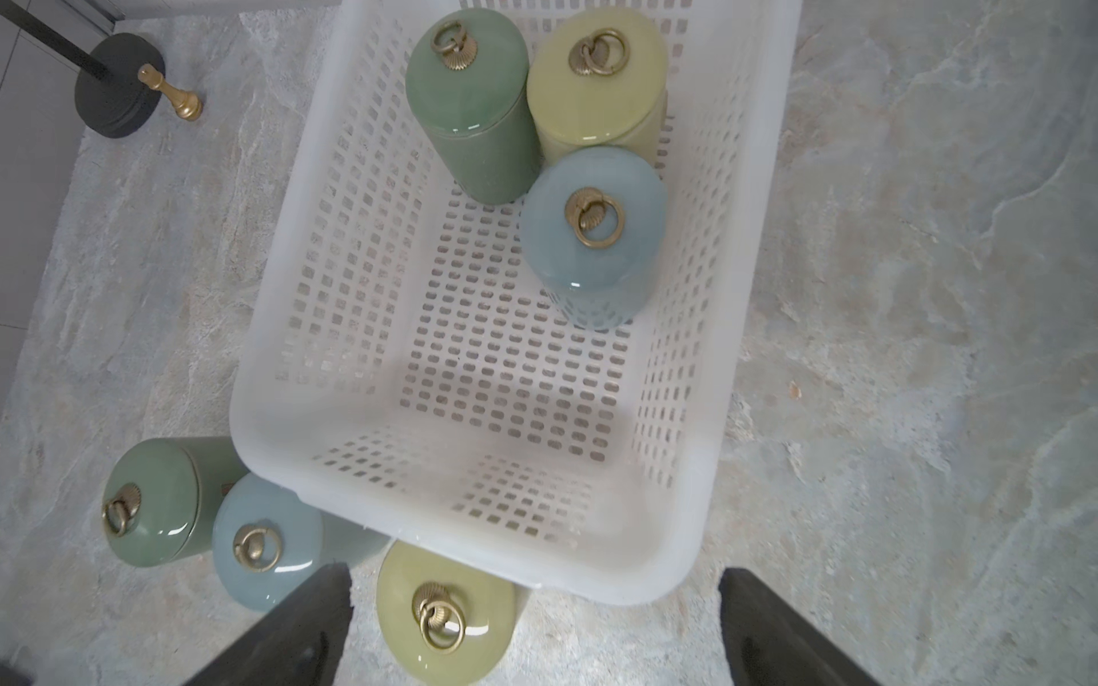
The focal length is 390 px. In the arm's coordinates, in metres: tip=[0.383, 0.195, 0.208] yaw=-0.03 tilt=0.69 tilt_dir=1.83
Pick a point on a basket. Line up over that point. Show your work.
Basket: pixel (483, 539)
Going straight down, the gripper lands at: (592, 493)
Error right in the image ≈ -0.048 m
Error up in the image ≈ -0.013 m
Image right, in the arm's axes = (cos(yaw), sin(yaw)) = (cos(-0.03), sin(-0.03)) = (1.000, -0.030)
Image up, in the arm's axes = (-sin(yaw), cos(yaw)) = (0.030, 1.000)
Move = error right · image right + error up · image up = -0.048 · (1.000, -0.030) + (-0.013) · (0.030, 1.000) = (-0.048, -0.012) m
Goal = tip + move = (0.383, 0.195) + (-0.048, -0.012) = (0.335, 0.183) m
Length of the move = √((-0.048)² + (-0.012)²) = 0.049 m
Lined up to begin with (within 0.02 m)? 0.049 ≥ 0.02, so no
